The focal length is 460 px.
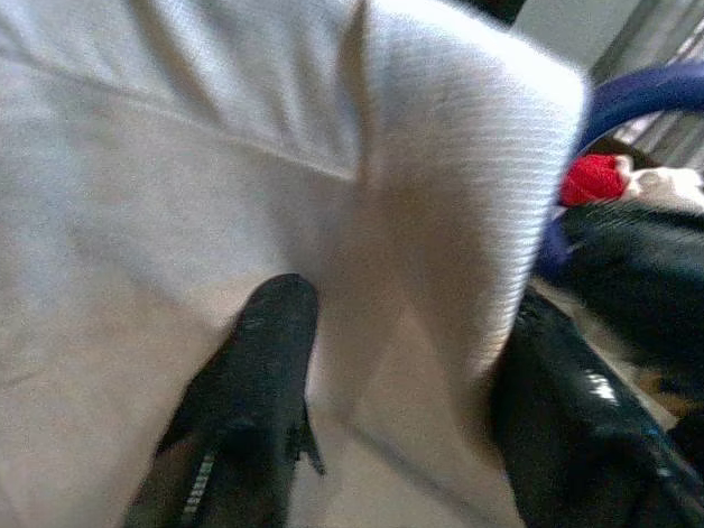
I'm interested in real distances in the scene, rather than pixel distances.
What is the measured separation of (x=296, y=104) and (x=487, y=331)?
54 millimetres

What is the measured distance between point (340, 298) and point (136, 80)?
62 mm

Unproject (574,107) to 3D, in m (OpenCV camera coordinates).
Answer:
(0.034, -0.024, 0.069)

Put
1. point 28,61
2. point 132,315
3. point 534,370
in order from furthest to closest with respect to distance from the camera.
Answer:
point 132,315
point 28,61
point 534,370

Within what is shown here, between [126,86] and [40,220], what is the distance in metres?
0.04

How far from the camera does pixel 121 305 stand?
12.6 cm

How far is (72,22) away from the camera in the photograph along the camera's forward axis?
0.283 ft

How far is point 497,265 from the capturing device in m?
0.07

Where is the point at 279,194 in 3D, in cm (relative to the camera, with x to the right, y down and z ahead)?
(-1.5, -1.5, 9.6)

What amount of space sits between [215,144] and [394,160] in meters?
0.04

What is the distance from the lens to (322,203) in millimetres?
94

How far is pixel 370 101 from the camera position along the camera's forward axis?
0.08 meters

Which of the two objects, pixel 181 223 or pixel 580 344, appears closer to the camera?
pixel 580 344

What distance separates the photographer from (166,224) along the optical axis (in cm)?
10.8

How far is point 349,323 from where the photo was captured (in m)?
0.11

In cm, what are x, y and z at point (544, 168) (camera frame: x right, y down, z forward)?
(2.8, -1.4, 6.6)

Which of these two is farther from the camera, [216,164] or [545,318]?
[216,164]

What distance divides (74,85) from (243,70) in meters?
0.04

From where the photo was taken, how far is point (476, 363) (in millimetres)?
78

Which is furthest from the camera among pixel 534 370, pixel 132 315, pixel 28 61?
pixel 132 315

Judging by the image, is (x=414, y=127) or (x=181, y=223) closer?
(x=414, y=127)

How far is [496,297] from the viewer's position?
71 mm

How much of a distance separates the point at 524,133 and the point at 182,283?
84mm
